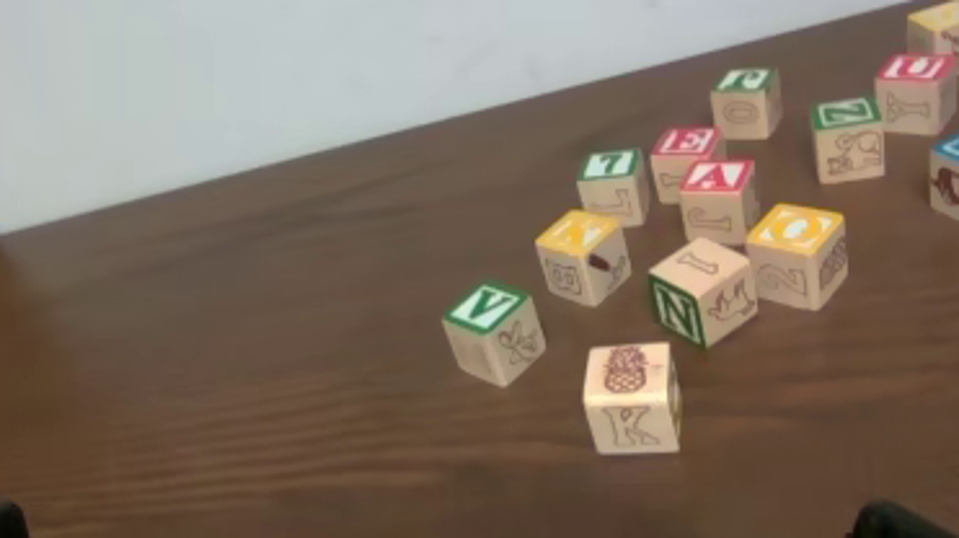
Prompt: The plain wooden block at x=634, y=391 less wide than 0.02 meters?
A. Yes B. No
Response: B

